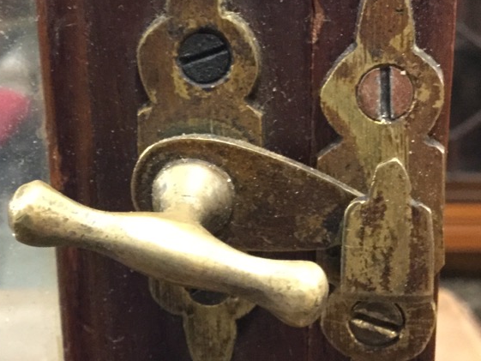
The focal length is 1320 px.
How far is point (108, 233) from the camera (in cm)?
16.8
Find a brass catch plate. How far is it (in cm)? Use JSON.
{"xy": [394, 189], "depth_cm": 18.5}
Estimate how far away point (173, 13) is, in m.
0.182
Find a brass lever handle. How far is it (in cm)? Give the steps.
Location: (176, 241)
Endpoints: (14, 195), (327, 285)
Size in the image = sqrt((327 - 14)^2 + (285 - 195)^2) = 326 px
True size: about 4.1 cm
Depth = focal length * true size / size in the image = 1320 * 4.1 / 326 = 16.6 cm
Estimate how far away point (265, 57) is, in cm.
18.4
